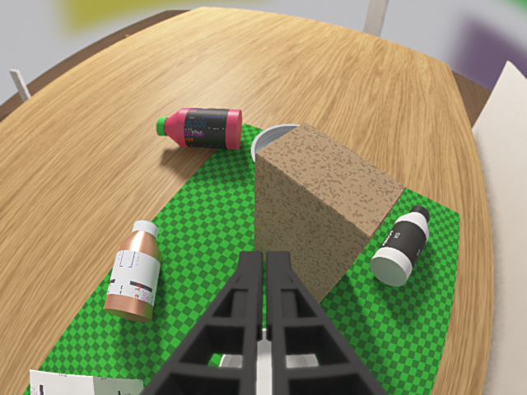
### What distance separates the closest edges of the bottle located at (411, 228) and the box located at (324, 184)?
2 cm

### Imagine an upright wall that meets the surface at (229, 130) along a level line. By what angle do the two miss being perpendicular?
55 deg

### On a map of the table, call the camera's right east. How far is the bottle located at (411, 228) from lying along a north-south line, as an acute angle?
41 deg

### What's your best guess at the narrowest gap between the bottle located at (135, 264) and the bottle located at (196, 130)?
15 cm

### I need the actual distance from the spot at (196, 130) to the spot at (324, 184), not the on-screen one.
25 cm

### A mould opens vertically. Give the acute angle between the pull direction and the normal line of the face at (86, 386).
0 deg

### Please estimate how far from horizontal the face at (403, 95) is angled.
0 deg

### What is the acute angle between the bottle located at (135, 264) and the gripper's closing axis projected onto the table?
90 deg

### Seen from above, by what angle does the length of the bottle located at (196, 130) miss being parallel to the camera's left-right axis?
5 deg

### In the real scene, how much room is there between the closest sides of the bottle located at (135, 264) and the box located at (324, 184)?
10 cm

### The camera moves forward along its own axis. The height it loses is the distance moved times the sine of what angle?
52 deg

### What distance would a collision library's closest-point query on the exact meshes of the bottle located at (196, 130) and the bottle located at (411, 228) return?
24 cm

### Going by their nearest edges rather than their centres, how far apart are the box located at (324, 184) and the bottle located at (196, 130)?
13 cm

